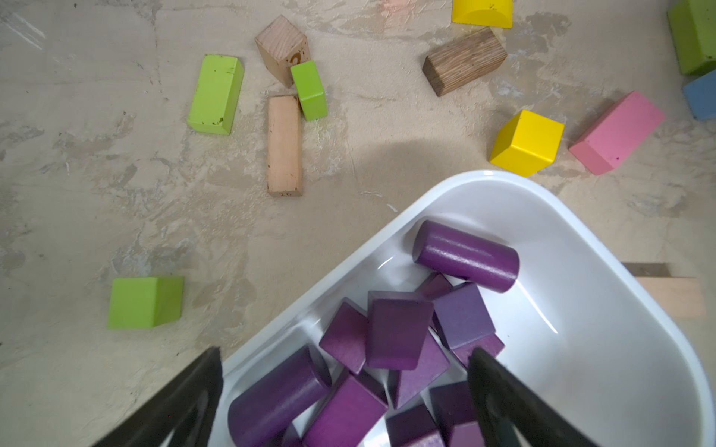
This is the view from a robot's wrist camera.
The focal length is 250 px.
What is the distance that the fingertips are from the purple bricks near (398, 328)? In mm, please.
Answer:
48 mm
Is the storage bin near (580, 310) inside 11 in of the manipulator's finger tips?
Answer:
yes
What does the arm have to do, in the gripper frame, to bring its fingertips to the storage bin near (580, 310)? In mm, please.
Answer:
right by 140 mm, down by 26 mm and forward by 47 mm
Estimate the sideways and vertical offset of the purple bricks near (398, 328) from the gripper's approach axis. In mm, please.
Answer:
right by 28 mm and down by 23 mm
